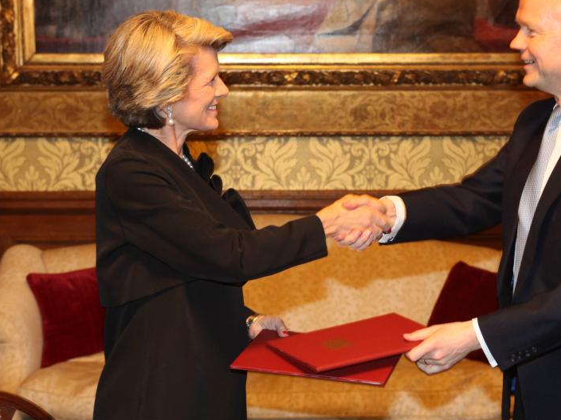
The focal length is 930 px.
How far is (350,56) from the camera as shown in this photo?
4707 millimetres

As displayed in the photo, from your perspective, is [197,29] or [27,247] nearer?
[197,29]

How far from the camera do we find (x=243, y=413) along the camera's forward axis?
91.8 inches

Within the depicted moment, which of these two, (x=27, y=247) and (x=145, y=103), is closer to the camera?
(x=145, y=103)

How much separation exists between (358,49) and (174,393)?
288cm

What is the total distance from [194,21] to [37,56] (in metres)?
2.52

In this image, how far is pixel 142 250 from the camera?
226cm

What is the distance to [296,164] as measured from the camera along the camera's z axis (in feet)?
15.7

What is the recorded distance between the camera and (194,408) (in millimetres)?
2214

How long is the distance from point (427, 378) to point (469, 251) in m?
0.88

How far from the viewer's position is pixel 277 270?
2319mm

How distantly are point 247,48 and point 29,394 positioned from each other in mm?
1989

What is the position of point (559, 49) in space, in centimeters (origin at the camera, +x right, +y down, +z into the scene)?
(69, -40, 229)

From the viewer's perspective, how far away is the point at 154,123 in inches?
92.6

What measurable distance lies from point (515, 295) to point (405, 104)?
2543mm

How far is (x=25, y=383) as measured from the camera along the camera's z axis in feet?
12.8

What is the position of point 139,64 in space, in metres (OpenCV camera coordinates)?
(-0.34, -0.35, 2.30)

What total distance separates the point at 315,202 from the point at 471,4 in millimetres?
1271

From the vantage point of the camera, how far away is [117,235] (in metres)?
2.26

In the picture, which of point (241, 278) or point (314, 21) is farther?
point (314, 21)

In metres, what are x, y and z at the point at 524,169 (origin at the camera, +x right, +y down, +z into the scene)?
(0.65, -0.11, 2.43)
